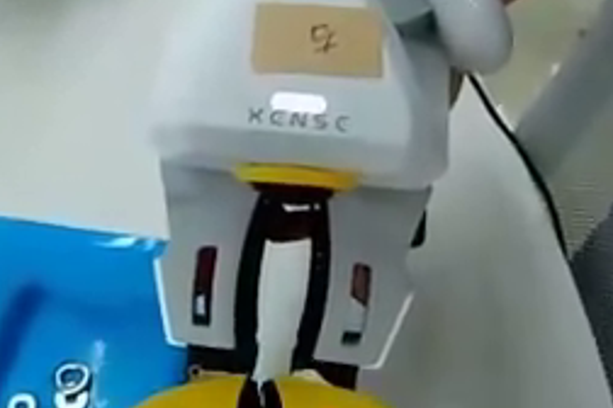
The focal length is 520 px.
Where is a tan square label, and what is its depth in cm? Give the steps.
Pixel: (302, 40)
Edges: (253, 37), (380, 43)
Span in pixels = √((380 - 253)² + (43 - 37)²) = 127 px
Physical span ≈ 2.6 cm
Depth = focal length · physical span / span in pixels = 520 · 2.6 / 127 = 10.6 cm
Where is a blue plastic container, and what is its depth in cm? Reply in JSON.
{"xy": [32, 299], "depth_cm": 25.5}
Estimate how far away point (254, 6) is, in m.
0.11
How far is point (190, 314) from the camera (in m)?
0.16
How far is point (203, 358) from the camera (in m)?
0.16
